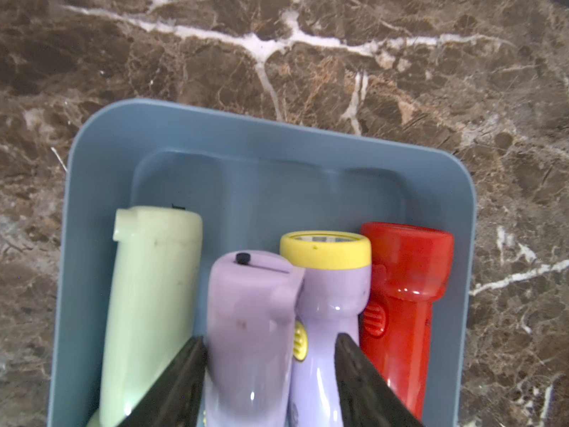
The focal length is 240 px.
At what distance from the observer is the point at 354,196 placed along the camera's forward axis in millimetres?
157

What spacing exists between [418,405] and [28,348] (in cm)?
20.4

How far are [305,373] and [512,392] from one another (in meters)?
0.196

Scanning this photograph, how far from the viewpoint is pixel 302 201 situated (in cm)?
14.8

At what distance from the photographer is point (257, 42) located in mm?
141

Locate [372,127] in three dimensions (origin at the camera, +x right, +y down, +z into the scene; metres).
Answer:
(0.058, -0.053, 0.162)

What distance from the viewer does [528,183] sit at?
0.198 m

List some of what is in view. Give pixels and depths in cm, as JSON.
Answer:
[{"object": "pale green flashlight", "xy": [150, 289], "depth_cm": 9.4}, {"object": "red flashlight", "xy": [405, 289], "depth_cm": 12.3}, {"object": "blue-grey storage box", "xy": [261, 166], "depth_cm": 14.1}]

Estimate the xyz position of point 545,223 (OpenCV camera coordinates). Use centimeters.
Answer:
(20.6, 0.8, 20.3)

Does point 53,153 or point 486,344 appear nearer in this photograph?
point 53,153

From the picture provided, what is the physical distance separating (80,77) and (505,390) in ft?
1.141

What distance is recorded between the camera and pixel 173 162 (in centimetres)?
12.9

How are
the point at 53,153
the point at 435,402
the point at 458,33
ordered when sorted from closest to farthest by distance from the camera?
the point at 53,153
the point at 435,402
the point at 458,33

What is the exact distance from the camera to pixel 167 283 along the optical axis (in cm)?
9.7

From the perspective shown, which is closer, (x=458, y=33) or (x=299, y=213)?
(x=299, y=213)

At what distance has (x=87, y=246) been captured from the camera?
0.094 m

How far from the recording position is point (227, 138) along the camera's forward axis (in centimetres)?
11.5

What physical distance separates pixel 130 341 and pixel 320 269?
0.083 metres
